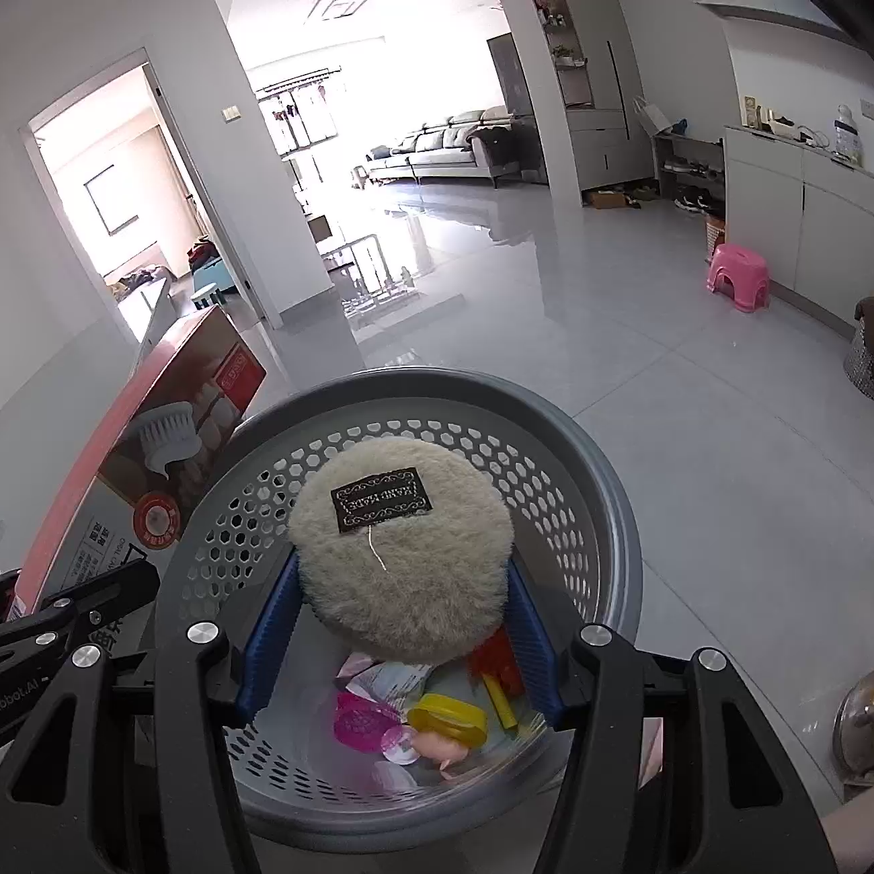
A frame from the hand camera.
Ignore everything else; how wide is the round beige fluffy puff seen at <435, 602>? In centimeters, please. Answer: 5.8 cm.
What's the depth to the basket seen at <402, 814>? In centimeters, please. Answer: 9.5 cm.
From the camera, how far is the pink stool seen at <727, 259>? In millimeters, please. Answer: 1232 mm.
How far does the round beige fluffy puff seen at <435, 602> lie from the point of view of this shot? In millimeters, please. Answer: 96 mm.
